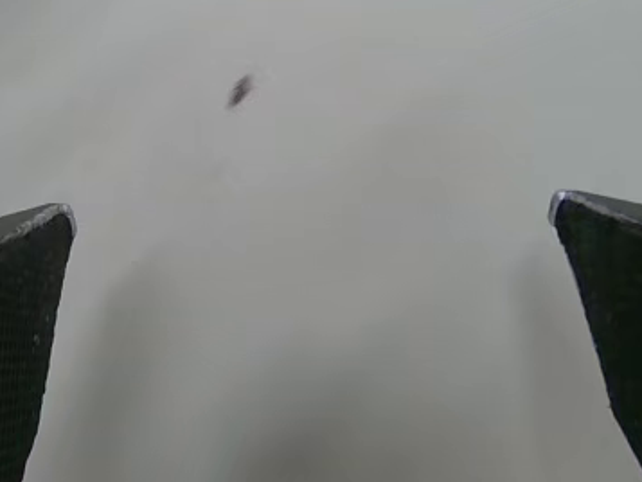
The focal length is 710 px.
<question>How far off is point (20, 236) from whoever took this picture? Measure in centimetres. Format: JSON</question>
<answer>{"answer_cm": 8.0}</answer>
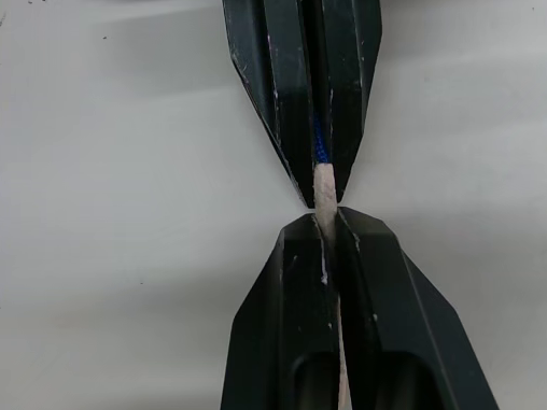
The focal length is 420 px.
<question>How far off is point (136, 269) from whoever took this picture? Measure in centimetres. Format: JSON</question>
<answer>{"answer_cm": 11.0}</answer>
